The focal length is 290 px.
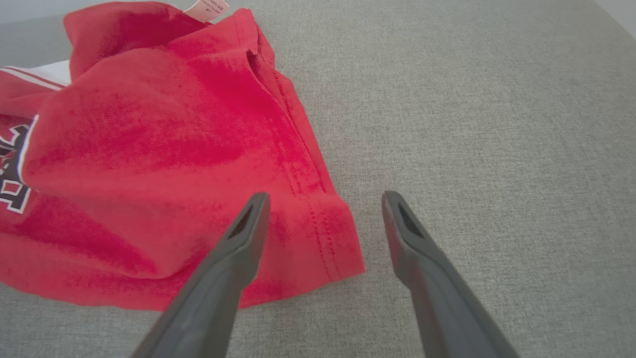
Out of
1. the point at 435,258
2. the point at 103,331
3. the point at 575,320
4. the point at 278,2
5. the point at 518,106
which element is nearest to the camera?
the point at 435,258

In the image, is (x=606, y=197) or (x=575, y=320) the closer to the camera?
(x=575, y=320)

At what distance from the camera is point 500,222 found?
14.8 cm

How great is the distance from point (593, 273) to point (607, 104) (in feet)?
0.45

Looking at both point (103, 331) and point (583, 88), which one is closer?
point (103, 331)

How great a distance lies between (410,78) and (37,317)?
0.27m

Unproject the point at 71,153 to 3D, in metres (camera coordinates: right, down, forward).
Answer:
(-0.120, -0.012, 0.141)

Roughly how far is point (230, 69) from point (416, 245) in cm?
15.9

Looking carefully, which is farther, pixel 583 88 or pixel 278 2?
pixel 278 2

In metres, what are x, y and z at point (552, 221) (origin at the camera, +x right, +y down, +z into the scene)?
(0.127, 0.023, 0.145)

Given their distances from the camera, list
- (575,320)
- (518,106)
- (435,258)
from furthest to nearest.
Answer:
1. (518,106)
2. (575,320)
3. (435,258)

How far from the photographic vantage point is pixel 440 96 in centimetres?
19.9

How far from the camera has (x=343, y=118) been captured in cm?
19.3

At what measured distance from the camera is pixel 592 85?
7.79 inches

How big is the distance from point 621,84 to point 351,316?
0.879ft

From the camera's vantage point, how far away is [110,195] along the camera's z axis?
0.14 meters

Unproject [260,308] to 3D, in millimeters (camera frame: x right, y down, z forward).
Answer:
(-29, 65, 147)

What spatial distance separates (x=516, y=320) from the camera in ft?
0.41

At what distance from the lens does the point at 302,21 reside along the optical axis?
0.26 meters

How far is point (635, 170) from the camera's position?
0.16 meters

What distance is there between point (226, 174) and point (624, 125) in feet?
0.87

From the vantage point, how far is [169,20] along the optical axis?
20.6 centimetres

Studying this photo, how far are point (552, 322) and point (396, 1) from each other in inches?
11.43
